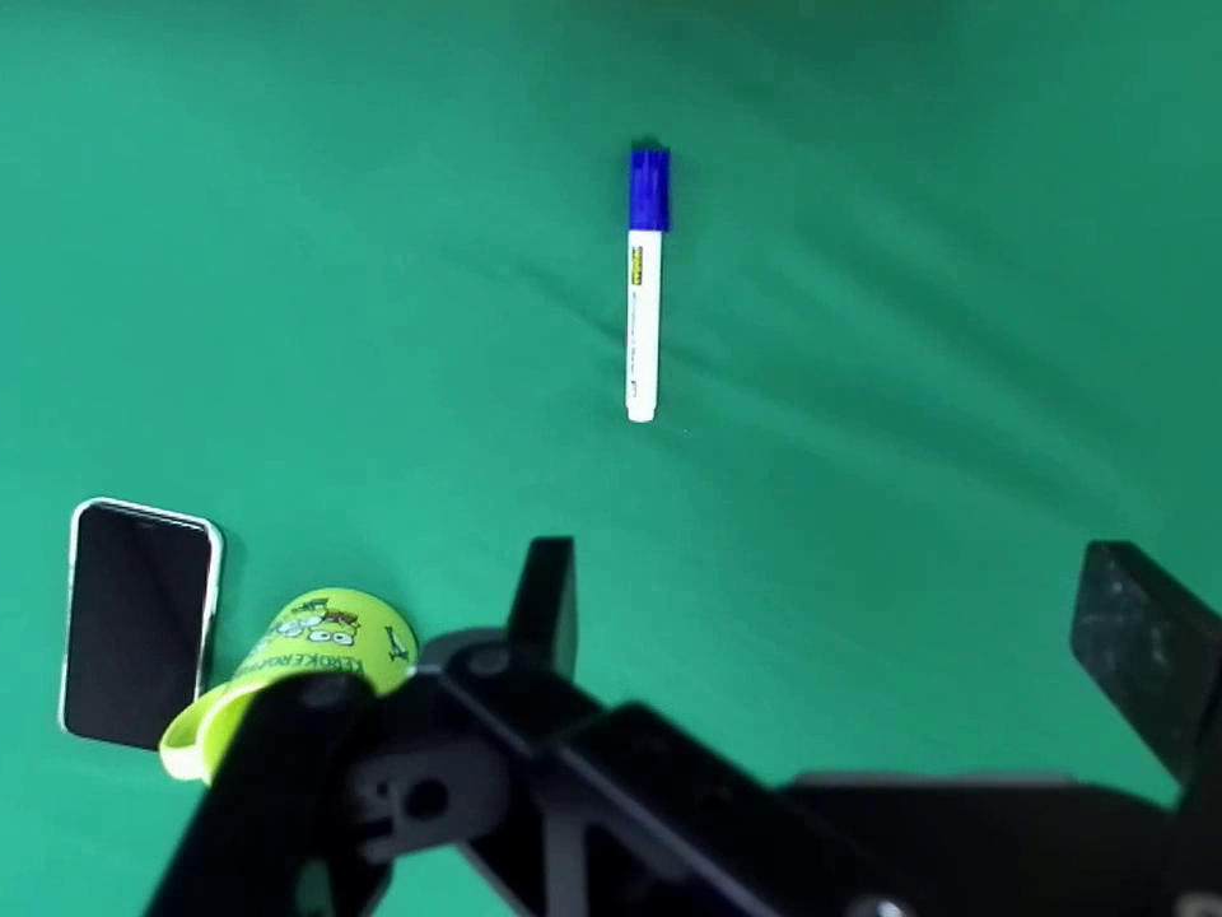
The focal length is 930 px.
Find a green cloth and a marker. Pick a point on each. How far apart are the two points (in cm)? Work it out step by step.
Green cloth: at (919, 154), depth: about 45.4 cm
Marker: at (643, 292), depth: about 45.8 cm
Offset across the image: about 15.0 cm
Depth offset = 45.8 - 45.4 = 0.4 cm
Distance = sqrt(offset across the image^2 + depth offset^2) = sqrt(15.0^2 + 0.4^2) = 15.0 cm
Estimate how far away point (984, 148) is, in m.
0.454
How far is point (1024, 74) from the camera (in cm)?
44.4
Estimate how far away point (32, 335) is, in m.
0.463
